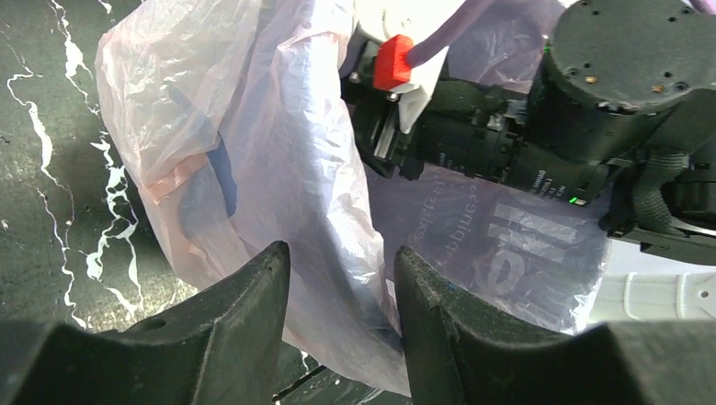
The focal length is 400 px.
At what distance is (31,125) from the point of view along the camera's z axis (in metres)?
0.280

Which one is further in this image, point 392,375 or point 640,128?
point 640,128

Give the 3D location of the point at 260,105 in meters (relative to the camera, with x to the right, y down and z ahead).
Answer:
(-0.032, -0.032, 0.131)

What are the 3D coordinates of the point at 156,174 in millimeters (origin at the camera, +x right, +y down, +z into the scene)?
(-89, -12, 173)

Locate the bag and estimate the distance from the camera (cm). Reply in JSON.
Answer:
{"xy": [286, 114], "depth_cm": 11.3}

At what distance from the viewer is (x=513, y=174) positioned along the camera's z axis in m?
0.232

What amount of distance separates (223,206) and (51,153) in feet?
0.691

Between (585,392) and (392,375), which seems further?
(392,375)

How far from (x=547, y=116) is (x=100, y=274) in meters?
0.329

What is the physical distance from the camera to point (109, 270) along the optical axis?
309 mm

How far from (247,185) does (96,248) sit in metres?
0.230

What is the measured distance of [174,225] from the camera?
0.193 m

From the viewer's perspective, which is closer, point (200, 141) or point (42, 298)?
point (200, 141)

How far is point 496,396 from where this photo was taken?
0.055 meters

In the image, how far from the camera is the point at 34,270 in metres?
0.278

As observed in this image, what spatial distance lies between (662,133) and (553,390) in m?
0.181

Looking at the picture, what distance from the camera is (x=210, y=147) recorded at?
0.160 meters

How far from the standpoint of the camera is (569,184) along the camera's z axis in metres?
0.222
